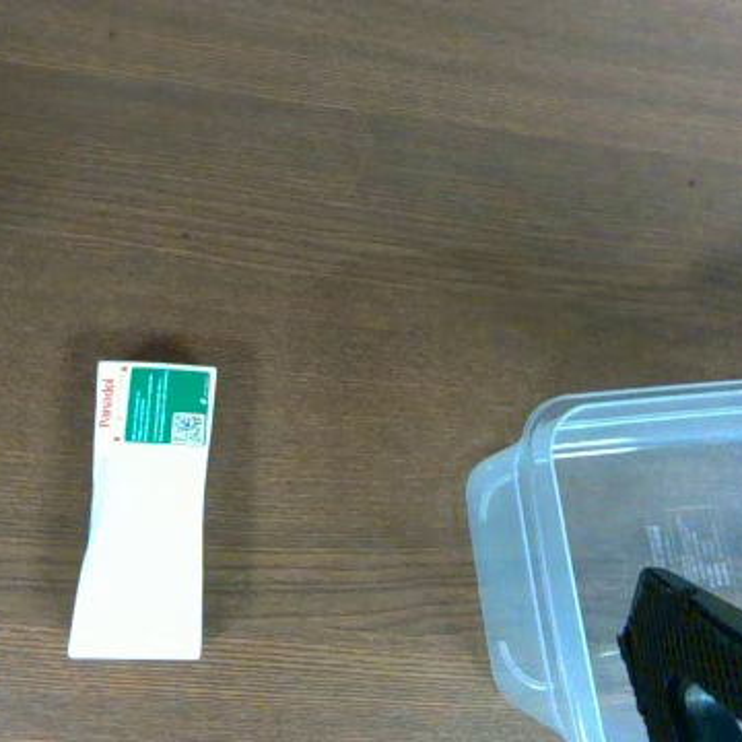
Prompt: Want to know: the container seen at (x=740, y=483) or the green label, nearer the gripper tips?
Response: The green label.

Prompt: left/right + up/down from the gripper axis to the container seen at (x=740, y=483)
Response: 22.4 cm to the right, 13.0 cm down.

